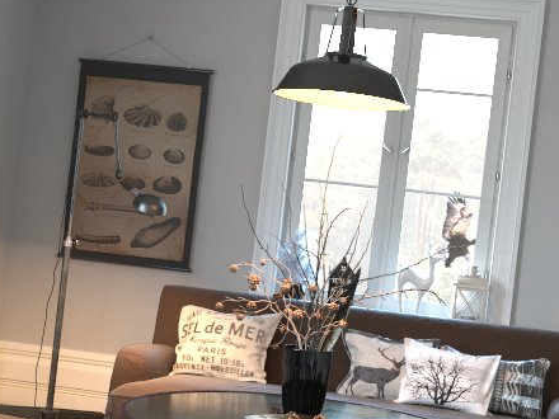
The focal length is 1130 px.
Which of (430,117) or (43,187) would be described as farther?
(43,187)

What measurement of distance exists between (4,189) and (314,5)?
2022mm

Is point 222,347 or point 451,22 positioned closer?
point 222,347

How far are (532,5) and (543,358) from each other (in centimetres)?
193

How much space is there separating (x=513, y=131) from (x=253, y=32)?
155 centimetres

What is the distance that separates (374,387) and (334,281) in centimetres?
108

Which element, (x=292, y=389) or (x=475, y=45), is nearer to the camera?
(x=292, y=389)

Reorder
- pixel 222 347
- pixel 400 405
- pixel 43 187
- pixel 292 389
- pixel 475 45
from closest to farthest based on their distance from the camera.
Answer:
pixel 292 389 < pixel 400 405 < pixel 222 347 < pixel 475 45 < pixel 43 187

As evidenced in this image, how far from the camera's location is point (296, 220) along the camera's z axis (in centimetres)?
627

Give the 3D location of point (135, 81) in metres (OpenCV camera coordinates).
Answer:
(-0.81, -0.72, 6.41)

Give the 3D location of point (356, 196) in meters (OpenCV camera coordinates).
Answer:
(0.43, -0.07, 6.21)

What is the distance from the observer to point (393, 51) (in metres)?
6.20

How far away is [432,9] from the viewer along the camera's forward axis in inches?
240

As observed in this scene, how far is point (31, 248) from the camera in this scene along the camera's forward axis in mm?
6547

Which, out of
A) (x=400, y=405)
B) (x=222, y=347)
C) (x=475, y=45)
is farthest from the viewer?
(x=475, y=45)

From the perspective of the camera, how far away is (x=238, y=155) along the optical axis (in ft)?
20.7

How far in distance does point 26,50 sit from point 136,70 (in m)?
0.65

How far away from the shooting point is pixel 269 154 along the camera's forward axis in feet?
20.5

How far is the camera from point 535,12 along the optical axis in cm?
599

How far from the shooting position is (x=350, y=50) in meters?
4.15

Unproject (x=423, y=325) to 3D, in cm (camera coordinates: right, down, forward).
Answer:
(71, 57, 547)

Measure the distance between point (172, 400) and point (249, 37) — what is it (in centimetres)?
268

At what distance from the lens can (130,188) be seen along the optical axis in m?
4.99
